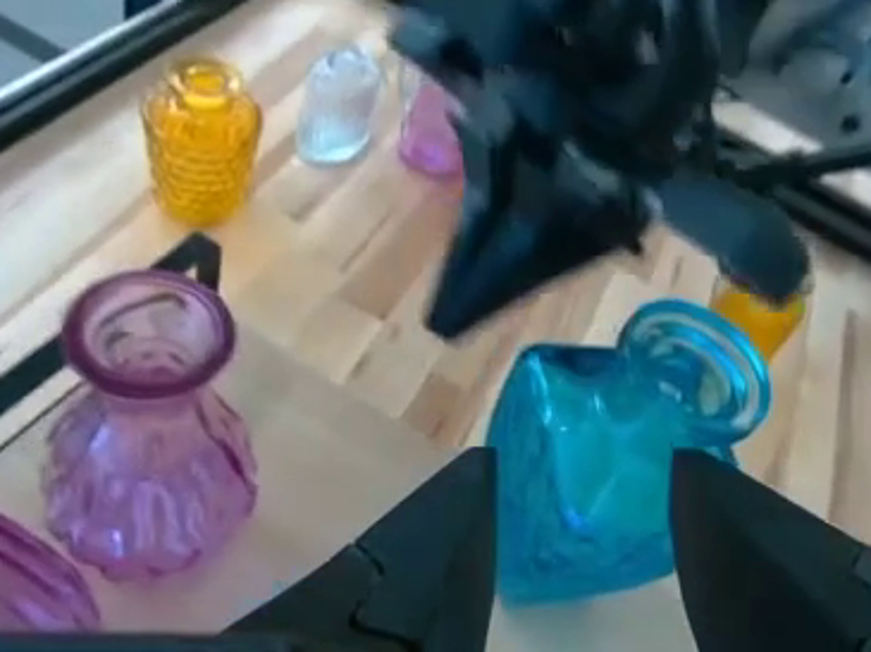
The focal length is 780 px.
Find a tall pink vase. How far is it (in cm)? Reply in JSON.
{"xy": [151, 462], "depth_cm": 19.9}
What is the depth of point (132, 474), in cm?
19.9
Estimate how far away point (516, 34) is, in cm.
20.5
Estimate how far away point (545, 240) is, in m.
0.27
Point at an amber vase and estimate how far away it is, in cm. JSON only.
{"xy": [199, 106], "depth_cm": 47.2}
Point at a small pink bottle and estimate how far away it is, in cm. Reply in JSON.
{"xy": [428, 134], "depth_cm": 62.8}
